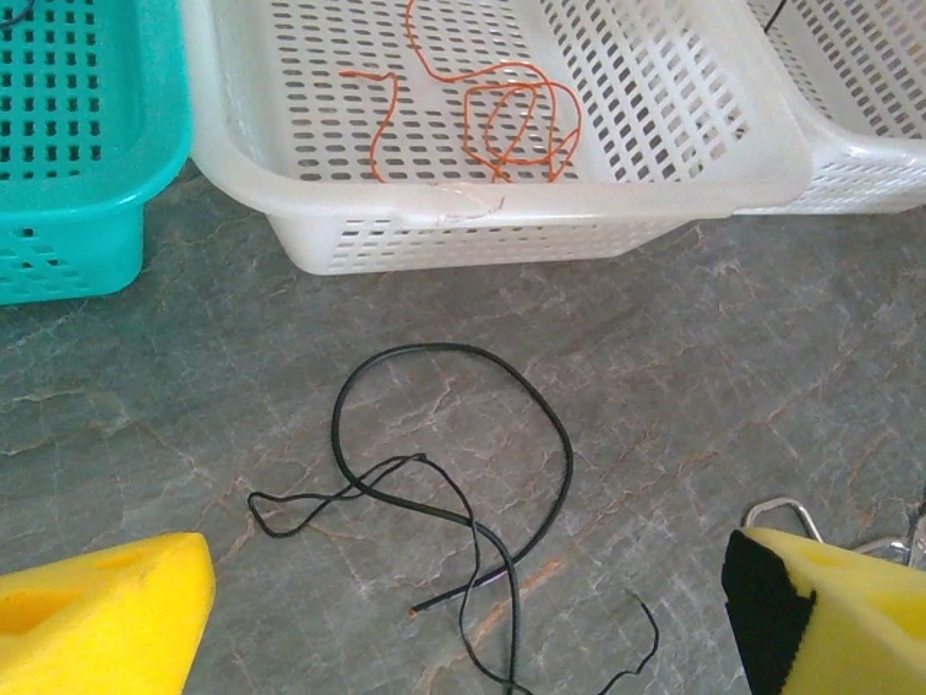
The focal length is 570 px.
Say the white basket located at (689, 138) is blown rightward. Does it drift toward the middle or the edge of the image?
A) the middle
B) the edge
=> B
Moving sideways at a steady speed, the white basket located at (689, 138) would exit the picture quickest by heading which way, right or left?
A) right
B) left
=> A
